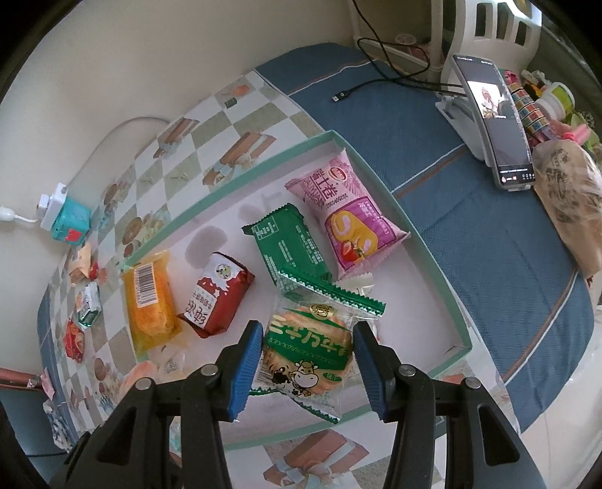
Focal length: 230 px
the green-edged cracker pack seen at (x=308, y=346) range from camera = 4.4 inches
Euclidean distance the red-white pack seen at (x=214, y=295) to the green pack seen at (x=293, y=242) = 3.2 inches
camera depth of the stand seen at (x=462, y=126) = 7.7 inches
